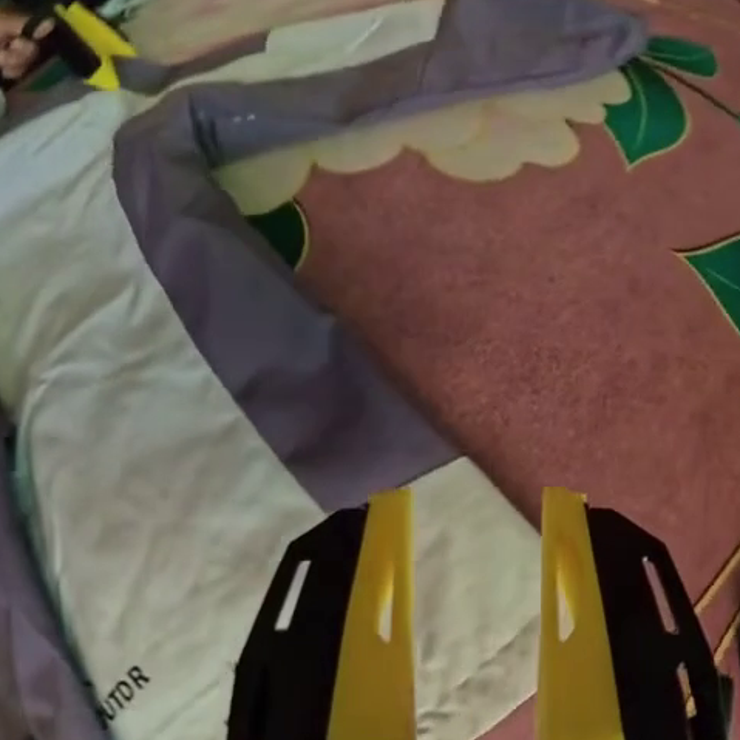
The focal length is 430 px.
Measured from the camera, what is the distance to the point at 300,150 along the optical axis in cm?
38.6

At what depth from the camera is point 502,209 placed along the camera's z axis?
35.3 centimetres

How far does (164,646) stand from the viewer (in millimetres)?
234

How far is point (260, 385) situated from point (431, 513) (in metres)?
0.135

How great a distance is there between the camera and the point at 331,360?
0.276 m

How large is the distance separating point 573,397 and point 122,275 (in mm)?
361

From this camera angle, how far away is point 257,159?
38.6cm

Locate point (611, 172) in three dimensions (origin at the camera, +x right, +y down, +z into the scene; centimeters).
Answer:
(21.8, -20.9, 37.1)

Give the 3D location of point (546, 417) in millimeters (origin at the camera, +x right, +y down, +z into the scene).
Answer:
(123, 30, 287)

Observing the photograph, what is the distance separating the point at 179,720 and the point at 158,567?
0.352ft

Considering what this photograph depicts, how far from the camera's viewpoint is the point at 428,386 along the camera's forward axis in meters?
0.300

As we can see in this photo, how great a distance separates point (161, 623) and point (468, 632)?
0.666ft

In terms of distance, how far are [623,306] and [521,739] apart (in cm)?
34.6

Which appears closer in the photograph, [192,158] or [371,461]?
[371,461]

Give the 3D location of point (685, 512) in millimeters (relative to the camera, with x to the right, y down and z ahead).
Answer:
(237, 96, 254)

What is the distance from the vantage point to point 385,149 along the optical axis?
0.382 meters

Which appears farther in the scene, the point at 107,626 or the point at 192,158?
the point at 192,158

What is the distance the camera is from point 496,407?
0.958 feet

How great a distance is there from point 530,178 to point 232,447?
0.330 meters

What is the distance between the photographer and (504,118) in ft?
1.303

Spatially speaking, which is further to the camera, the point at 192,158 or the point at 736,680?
the point at 192,158
